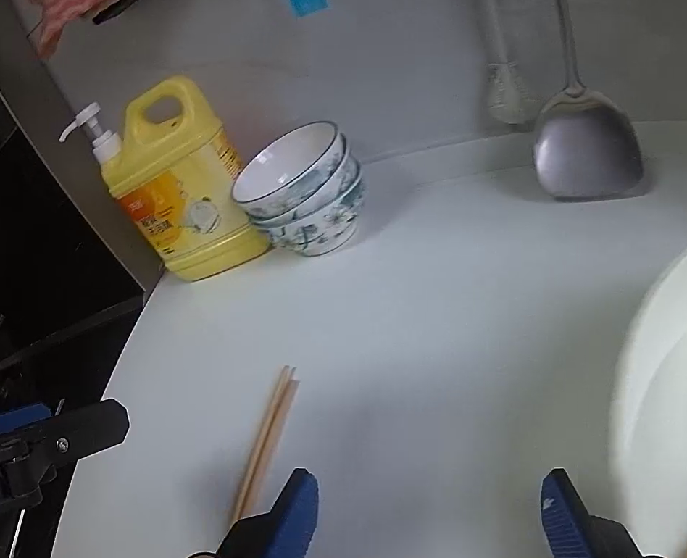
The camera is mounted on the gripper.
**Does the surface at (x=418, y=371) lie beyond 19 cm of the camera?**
yes

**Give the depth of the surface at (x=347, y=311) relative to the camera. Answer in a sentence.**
Judging by eye, the surface at (x=347, y=311) is 36.8 cm from the camera.

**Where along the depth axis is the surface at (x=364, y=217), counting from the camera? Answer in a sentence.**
The image puts the surface at (x=364, y=217) at a depth of 46.8 cm.

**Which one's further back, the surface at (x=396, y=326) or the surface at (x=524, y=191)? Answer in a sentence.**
Of the surface at (x=396, y=326) and the surface at (x=524, y=191), the camera is farther from the surface at (x=524, y=191).

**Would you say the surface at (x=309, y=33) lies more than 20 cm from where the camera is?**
yes

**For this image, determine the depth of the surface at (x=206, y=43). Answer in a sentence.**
Seen from the camera, the surface at (x=206, y=43) lies at a depth of 40.7 cm.

